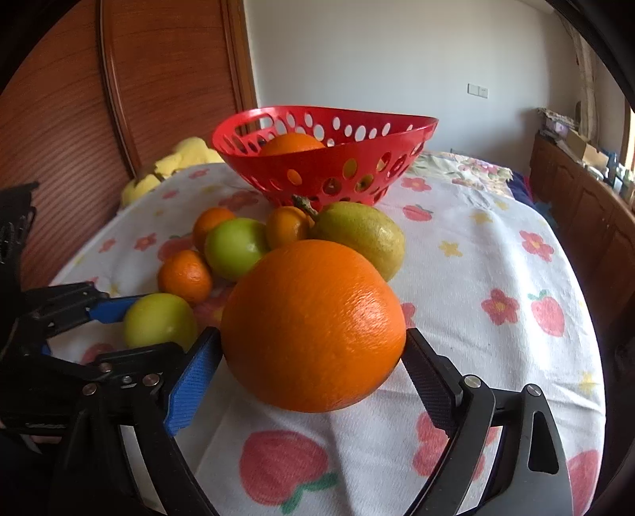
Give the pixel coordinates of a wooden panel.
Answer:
(79, 118)

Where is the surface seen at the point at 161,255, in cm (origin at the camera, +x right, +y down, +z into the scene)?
(-16.3, -0.8, 23.0)

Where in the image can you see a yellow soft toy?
(171, 162)

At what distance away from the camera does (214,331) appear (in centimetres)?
10.2

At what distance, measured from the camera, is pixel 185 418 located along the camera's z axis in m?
0.06

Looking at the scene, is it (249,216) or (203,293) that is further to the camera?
(249,216)

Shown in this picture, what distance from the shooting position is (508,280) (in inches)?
6.45

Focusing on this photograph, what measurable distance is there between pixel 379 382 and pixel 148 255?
0.26 meters

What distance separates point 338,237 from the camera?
0.470 feet

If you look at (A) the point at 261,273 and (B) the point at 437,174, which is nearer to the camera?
(A) the point at 261,273

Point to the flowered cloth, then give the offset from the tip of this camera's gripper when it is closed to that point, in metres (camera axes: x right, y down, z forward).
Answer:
(496, 245), offset (0.187, -0.054, 0.067)

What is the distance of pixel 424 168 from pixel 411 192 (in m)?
0.88

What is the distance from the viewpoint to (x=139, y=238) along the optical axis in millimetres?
261

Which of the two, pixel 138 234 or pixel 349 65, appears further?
pixel 349 65

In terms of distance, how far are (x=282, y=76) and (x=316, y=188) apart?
2181mm

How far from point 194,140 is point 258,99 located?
1.70 m

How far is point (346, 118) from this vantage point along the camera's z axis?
12.29 inches

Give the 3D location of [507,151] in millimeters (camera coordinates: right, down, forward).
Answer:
(1595, -913, 1358)

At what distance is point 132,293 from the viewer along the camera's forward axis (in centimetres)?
19.0

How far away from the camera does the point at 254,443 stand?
0.336ft
